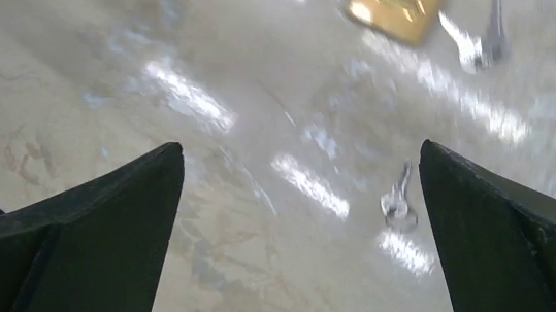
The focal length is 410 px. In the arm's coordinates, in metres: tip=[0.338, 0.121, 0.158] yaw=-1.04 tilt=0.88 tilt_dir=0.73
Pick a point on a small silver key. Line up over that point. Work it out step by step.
Small silver key: at (399, 204)
Going straight down, the gripper lands at: (350, 121)
Error right in the image ≈ 0.036 m
Error up in the image ≈ -0.061 m
Image right, in the arm's axes = (cos(yaw), sin(yaw)) = (cos(-1.04), sin(-1.04)) = (0.506, -0.862)
Image up, in the arm's axes = (-sin(yaw), cos(yaw)) = (0.862, 0.506)
Move = error right × image right + error up × image up = 0.036 × (0.506, -0.862) + (-0.061) × (0.862, 0.506) = (-0.034, -0.062) m
New position = tip + move = (0.338, 0.121) + (-0.034, -0.062) = (0.304, 0.059) m
Distance to move = √((-0.034)² + (-0.062)²) = 0.071 m
Lined up to begin with (within 0.02 m)? 0.071 ≥ 0.02, so no
